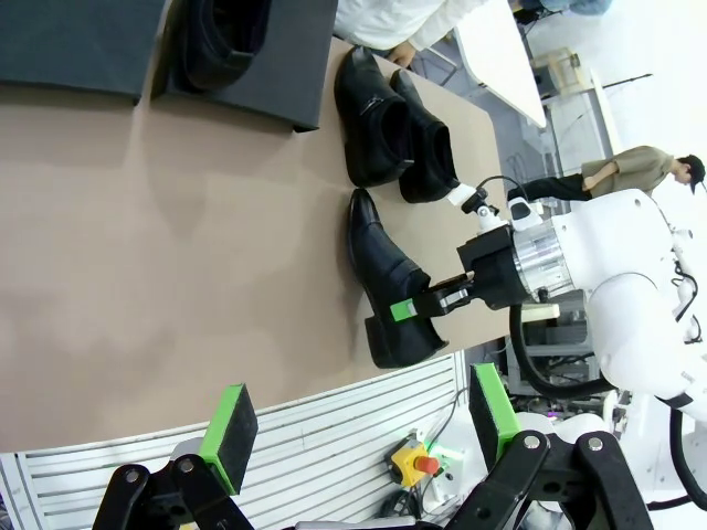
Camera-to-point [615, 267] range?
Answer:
Close to 14.2 inches.
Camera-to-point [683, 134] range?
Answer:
Close to 112.4 inches.
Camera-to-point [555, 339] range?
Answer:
Close to 103.1 inches.
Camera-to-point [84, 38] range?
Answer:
Close to 11.5 inches.
